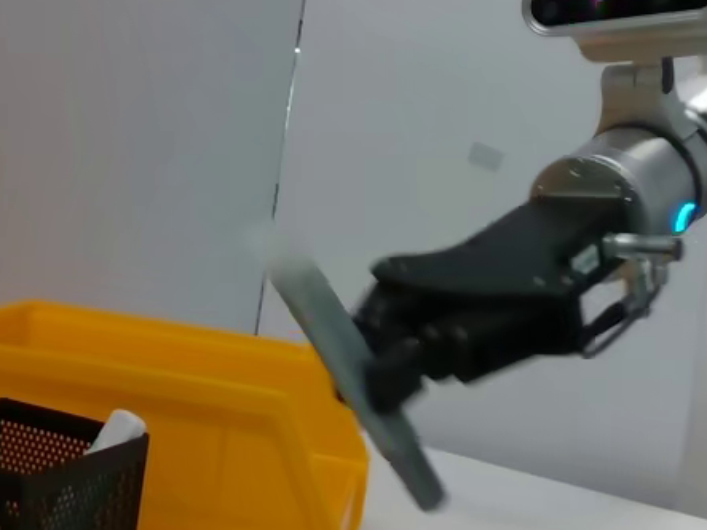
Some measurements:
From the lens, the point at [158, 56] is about 742 millimetres away.
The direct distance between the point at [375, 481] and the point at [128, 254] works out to 256 millimetres.
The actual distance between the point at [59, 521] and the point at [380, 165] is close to 622 millimetres.
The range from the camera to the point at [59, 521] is 333 millimetres.
